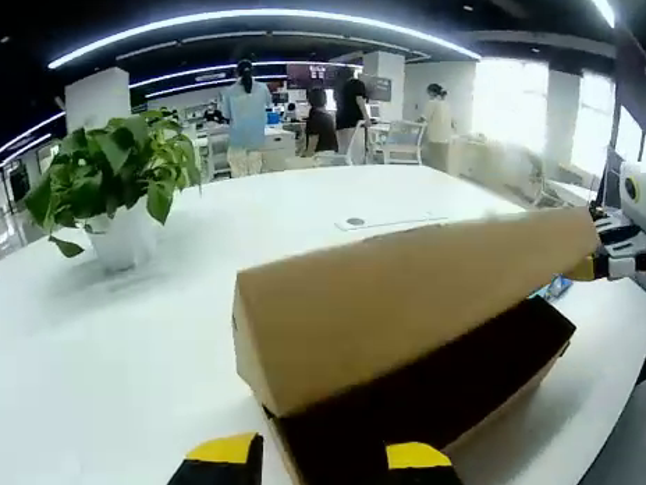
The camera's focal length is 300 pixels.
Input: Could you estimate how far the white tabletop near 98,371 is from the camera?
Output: 25.9 centimeters
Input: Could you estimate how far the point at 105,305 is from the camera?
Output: 37.7 centimeters
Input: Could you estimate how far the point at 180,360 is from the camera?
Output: 28.8 centimeters
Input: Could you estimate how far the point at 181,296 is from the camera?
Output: 40.0 centimeters
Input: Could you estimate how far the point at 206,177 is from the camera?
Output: 301.5 centimeters
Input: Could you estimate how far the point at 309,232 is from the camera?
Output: 59.2 centimeters
